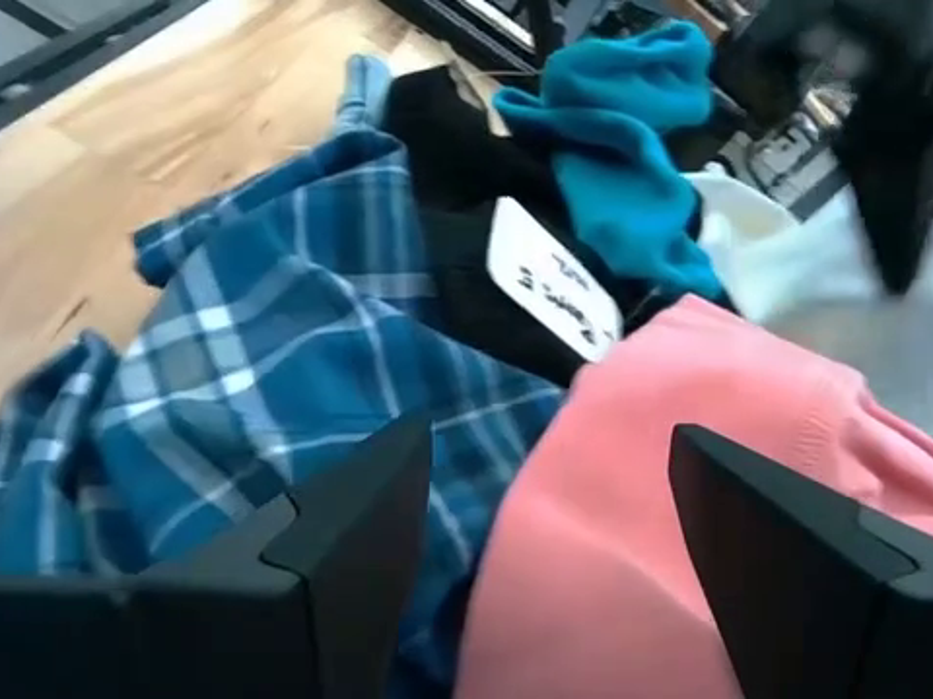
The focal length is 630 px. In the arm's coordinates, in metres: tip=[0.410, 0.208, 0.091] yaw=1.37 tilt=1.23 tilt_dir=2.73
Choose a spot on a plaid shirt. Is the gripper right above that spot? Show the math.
Plaid shirt: pixel (138, 447)
Going straight down, the gripper lands at: (334, 652)
Error right in the image ≈ -0.062 m
Error up in the image ≈ 0.004 m
Image right, in the arm's axes = (cos(yaw), sin(yaw)) = (cos(1.37), sin(1.37)) = (0.199, 0.980)
Image up, in the arm's axes = (-sin(yaw), cos(yaw)) = (-0.980, 0.199)
Move = error right * image right + error up * image up = -0.062 * (0.199, 0.980) + 0.004 * (-0.980, 0.199) = (-0.016, -0.060) m
Goal = tip + move = (0.410, 0.208) + (-0.016, -0.060) = (0.394, 0.148) m
Length of the move = sqrt((-0.016)^2 + (-0.060)^2) = 0.062 m
Lined up (within 0.02 m)? 0.062 >= 0.02, so no
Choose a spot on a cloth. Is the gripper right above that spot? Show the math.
Cloth: pixel (622, 86)
Going straight down, the gripper lands at: (334, 652)
Error right in the image ≈ 0.032 m
Error up in the image ≈ 0.160 m
Image right, in the arm's axes = (cos(yaw), sin(yaw)) = (cos(1.37), sin(1.37)) = (0.199, 0.980)
Image up, in the arm's axes = (-sin(yaw), cos(yaw)) = (-0.980, 0.199)
Move = error right * image right + error up * image up = 0.032 * (0.199, 0.980) + 0.160 * (-0.980, 0.199) = (-0.150, 0.063) m
Goal = tip + move = (0.410, 0.208) + (-0.150, 0.063) = (0.260, 0.271) m
Length of the move = sqrt((-0.150)^2 + 0.063^2) = 0.163 m
Lined up (within 0.02 m)? 0.163 >= 0.02, so no
